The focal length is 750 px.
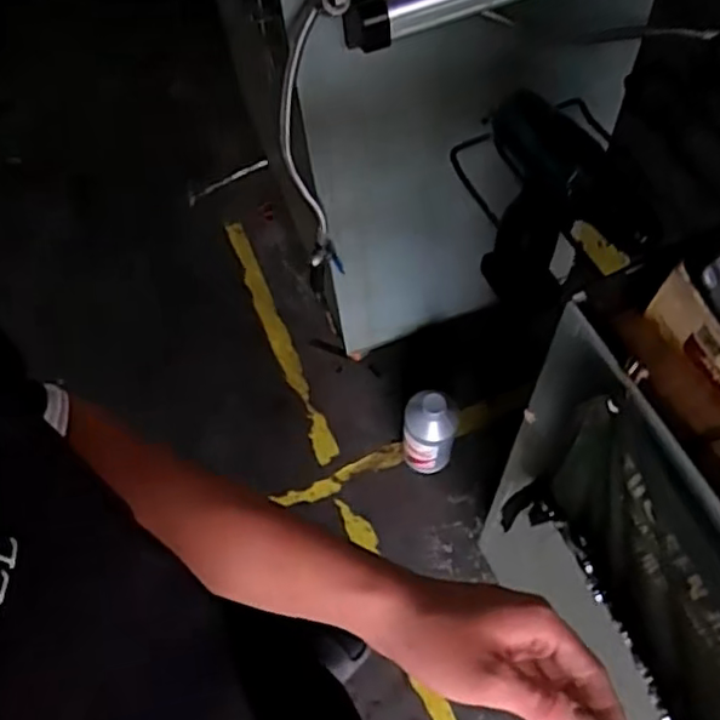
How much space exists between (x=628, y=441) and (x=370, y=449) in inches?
40.16

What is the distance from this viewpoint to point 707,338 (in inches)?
18.41

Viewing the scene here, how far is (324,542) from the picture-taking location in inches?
16.19

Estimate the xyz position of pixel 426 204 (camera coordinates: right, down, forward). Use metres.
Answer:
(0.097, -0.230, 1.107)

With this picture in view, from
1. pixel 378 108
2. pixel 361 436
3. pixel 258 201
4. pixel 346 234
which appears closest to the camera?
pixel 378 108

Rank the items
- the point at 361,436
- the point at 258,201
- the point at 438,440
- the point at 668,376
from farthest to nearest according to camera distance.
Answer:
the point at 258,201
the point at 361,436
the point at 438,440
the point at 668,376

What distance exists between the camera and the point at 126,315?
171.4 centimetres

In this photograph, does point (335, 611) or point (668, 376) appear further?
point (668, 376)

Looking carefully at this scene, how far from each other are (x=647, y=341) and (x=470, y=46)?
497 mm

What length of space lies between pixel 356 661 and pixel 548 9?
1075mm

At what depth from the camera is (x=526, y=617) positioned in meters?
0.403

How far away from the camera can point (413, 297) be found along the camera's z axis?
1316mm

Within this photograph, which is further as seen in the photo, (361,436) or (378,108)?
(361,436)

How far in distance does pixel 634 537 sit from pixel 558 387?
132 mm

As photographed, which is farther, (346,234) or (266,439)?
(266,439)

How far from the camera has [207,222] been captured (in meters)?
1.787

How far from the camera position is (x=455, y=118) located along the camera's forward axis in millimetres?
975

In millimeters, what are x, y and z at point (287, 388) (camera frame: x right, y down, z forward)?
(-154, 61, 1592)

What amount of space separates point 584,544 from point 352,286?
27.27 inches

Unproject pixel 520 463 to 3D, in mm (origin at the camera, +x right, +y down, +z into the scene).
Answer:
(172, 111, 805)

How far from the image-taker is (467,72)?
2.989 ft

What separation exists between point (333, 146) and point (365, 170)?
66 millimetres

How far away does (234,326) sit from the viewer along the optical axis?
1.685m
